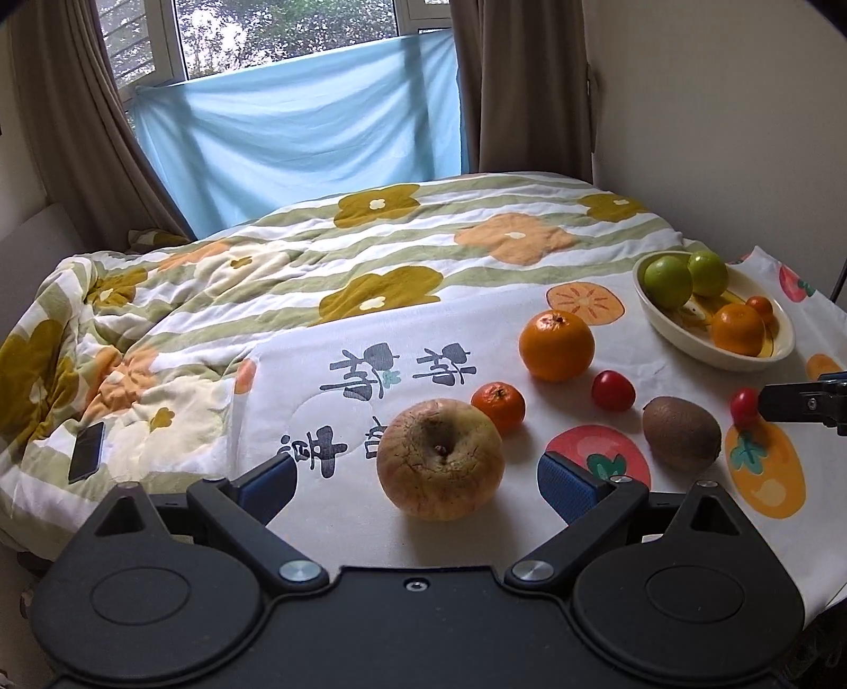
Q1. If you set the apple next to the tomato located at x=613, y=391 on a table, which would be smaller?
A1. tomato

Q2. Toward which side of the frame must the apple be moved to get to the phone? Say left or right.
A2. left

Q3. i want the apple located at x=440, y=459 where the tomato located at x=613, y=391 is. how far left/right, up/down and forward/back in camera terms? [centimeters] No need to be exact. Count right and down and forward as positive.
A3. (13, -3, 6)

